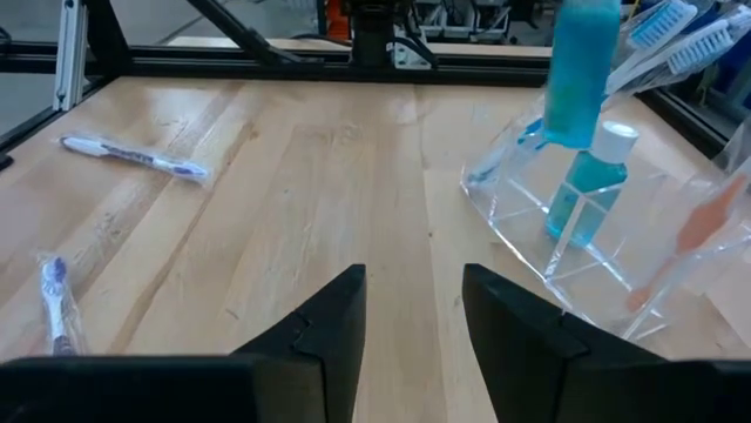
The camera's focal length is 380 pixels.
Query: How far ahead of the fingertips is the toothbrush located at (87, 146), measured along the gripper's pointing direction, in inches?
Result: approximately 11.0 inches
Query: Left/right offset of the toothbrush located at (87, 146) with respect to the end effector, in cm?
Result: left: 30.2 centimetres
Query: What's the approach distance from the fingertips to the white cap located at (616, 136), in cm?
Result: approximately 13.9 centimetres
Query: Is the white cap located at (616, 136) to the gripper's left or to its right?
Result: right
